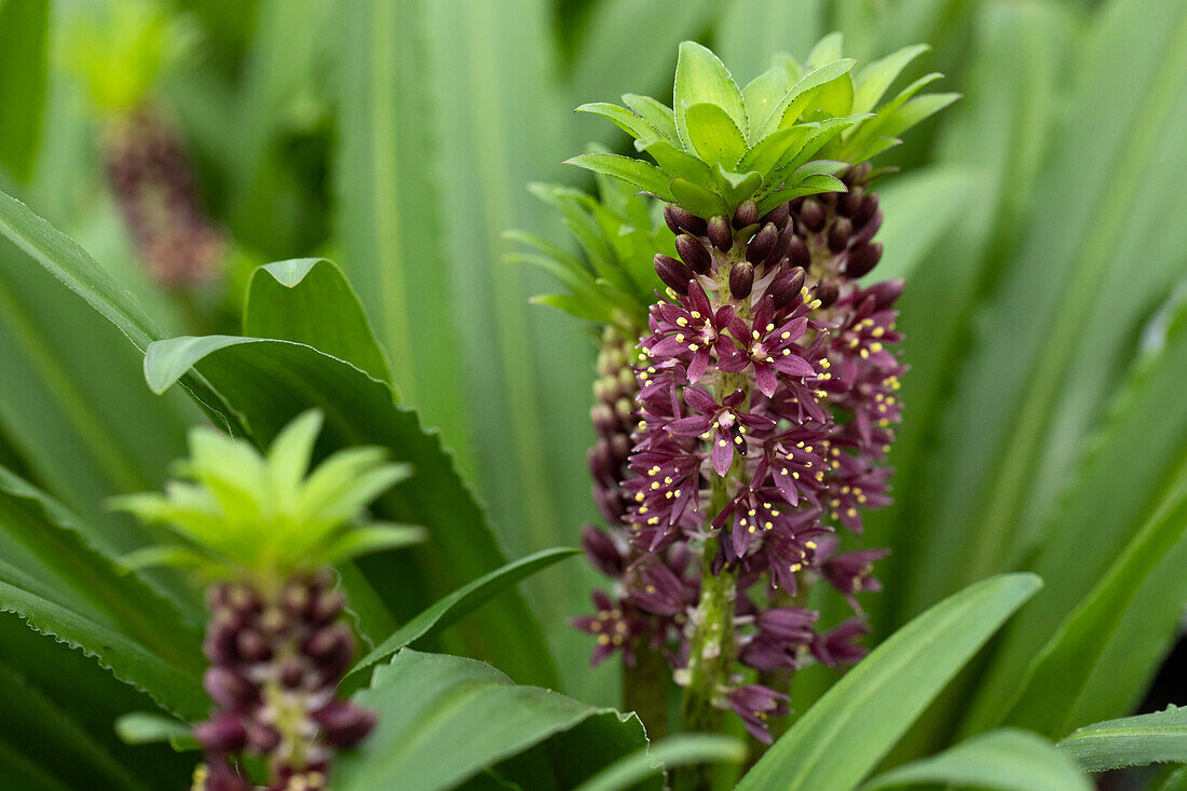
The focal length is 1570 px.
camera range to the green leafy crown at [761, 130] ... 0.346 m.
true distance the pineapple lily flower spike at [745, 377] to the broad green leaf at [405, 439] ... 0.089 m.
camera-to-broad green leaf at [405, 439] distance ... 0.390 m.
distance from camera to the spot at pixel [725, 318] ... 0.346 m.
